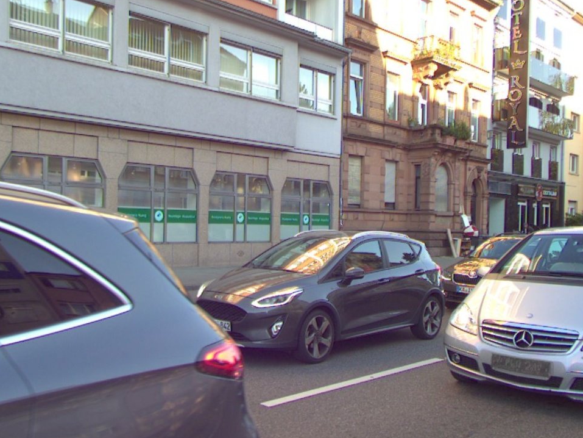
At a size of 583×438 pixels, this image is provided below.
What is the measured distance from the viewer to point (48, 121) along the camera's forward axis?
49.9 ft

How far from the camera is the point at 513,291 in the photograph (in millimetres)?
5881

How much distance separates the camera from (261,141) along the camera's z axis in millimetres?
20621

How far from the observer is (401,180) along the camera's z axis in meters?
27.9

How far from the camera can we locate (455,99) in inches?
1249

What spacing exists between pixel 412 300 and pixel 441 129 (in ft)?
66.7

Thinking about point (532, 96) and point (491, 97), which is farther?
point (532, 96)

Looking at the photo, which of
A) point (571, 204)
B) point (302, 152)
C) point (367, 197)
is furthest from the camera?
point (571, 204)

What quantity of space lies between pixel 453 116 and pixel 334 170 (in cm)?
962

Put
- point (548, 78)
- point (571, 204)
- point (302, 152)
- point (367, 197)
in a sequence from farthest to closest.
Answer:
point (571, 204)
point (548, 78)
point (367, 197)
point (302, 152)

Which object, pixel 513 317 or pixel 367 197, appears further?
pixel 367 197

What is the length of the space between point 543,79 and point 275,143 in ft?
75.7

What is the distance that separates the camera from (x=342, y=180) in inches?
964

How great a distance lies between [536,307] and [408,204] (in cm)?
2292

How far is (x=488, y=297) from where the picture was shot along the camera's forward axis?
5.99 m

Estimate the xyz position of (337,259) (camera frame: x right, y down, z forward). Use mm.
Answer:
(536, 477, 7427)

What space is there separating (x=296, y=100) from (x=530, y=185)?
836 inches

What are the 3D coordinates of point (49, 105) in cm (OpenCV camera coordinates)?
(-616, -277, 1484)

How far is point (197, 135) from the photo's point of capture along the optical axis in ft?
62.5

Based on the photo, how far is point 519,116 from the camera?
33198 mm

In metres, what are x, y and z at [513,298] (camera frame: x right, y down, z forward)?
(2.02, 0.70, 5.81)

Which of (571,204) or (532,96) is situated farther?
(571,204)

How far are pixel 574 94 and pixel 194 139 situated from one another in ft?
109
